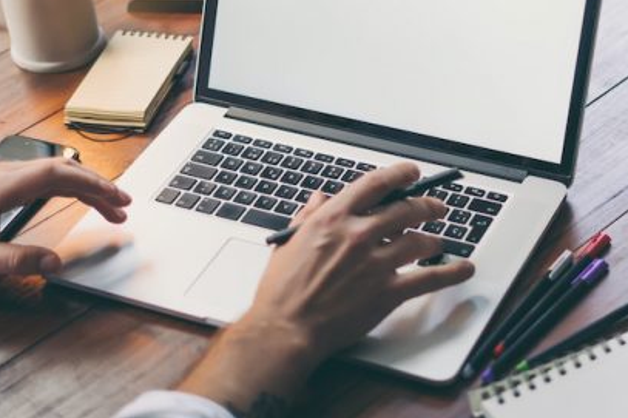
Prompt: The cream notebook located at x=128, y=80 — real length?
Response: Roughly 0.12 meters

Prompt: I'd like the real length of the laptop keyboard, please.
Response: Roughly 0.25 meters

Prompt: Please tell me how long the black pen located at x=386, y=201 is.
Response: Roughly 0.15 meters

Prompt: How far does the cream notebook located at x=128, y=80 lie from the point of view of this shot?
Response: Roughly 1.42 meters

